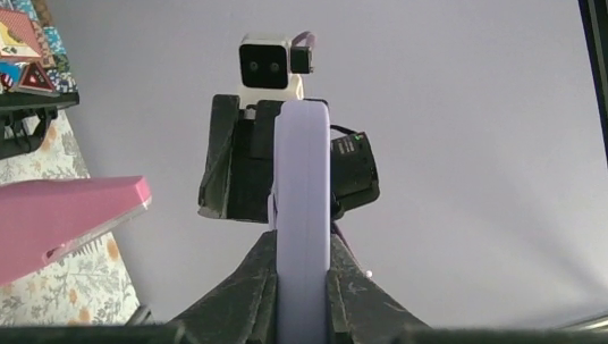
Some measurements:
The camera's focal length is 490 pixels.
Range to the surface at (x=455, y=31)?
0.870 meters
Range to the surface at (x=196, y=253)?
0.955 meters
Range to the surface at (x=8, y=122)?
0.629 meters
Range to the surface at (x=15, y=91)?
0.660 meters
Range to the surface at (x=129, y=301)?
0.903 meters
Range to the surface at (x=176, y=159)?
0.921 meters
